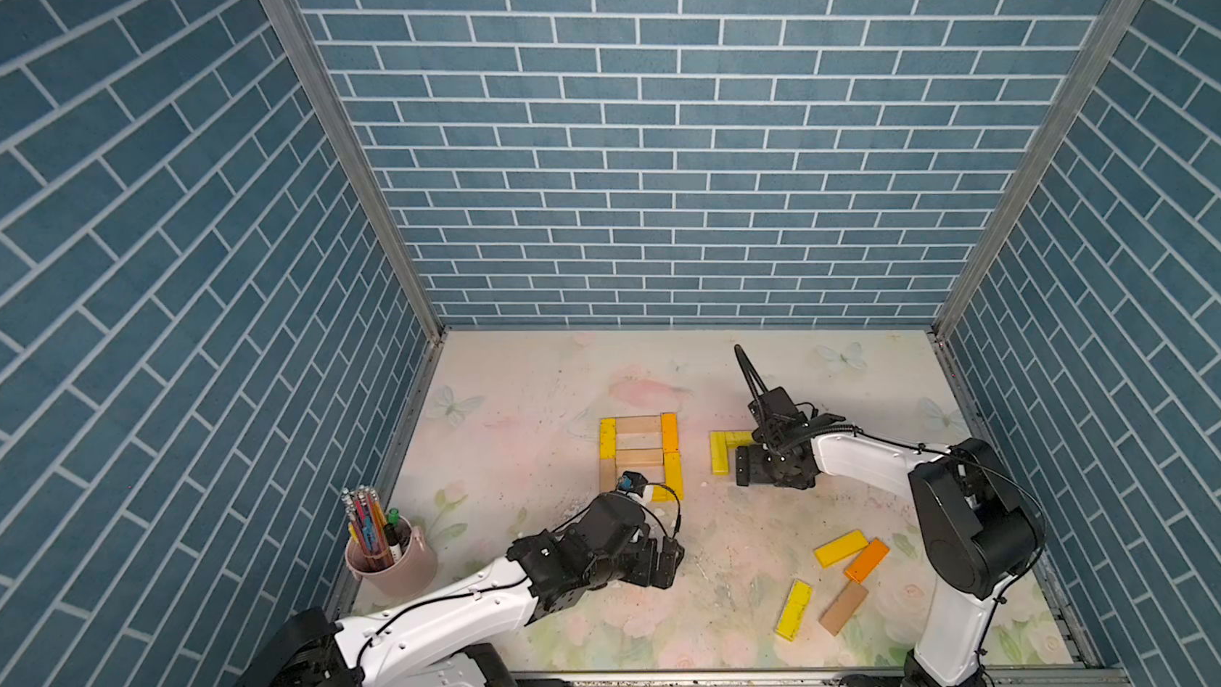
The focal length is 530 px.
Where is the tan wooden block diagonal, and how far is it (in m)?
(623, 455), 1.008 m
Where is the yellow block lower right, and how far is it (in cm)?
(789, 617), 82.7 cm
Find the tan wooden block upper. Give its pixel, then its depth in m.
(625, 425), 1.056 m
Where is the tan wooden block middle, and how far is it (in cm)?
(606, 467), 99.6 cm
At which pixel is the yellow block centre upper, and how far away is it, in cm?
(673, 467), 99.4 cm
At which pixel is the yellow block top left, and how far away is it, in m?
(608, 427), 1.052 m
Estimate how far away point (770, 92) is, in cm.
86.5
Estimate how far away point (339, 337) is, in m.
0.925
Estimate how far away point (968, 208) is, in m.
1.038
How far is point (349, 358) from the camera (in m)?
0.944
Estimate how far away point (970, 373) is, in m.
1.183
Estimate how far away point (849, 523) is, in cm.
93.7
